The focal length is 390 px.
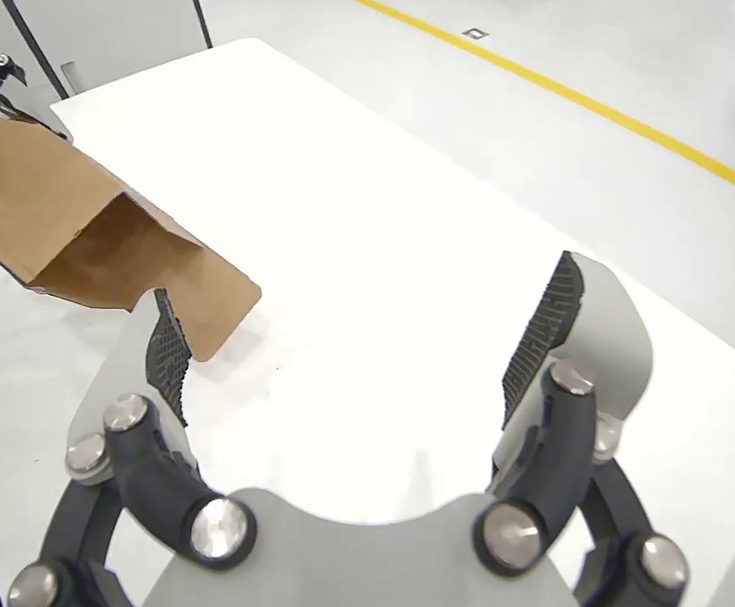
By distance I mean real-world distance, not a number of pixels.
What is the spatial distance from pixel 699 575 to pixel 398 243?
14.88 inches

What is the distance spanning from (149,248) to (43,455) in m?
0.194

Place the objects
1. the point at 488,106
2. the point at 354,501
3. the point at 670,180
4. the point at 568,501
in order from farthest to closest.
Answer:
1. the point at 488,106
2. the point at 670,180
3. the point at 354,501
4. the point at 568,501

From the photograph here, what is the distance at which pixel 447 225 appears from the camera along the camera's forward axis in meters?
0.453

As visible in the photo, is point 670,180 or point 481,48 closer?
point 670,180

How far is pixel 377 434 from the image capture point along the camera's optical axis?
0.331 metres

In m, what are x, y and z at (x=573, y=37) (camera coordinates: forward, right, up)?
(2.000, 1.173, 1.511)

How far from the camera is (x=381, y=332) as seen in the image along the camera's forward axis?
1.254 feet

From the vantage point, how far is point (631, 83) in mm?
1728

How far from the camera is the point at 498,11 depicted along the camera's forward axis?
2217mm

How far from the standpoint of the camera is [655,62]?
183.1cm

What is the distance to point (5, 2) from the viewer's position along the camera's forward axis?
628 mm

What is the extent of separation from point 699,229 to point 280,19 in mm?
2520

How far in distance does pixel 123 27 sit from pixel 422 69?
1.482 m

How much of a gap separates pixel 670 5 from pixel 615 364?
351.4cm

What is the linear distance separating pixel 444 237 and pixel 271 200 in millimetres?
224

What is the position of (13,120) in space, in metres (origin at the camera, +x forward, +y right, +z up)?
(0.246, -0.244, 0.124)

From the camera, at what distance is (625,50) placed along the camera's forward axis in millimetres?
1910

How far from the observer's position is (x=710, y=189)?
1328 millimetres

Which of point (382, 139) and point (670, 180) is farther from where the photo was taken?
point (670, 180)

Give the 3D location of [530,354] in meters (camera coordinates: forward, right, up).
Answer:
(0.096, 0.040, -0.013)

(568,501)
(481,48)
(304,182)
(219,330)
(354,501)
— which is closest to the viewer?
(568,501)
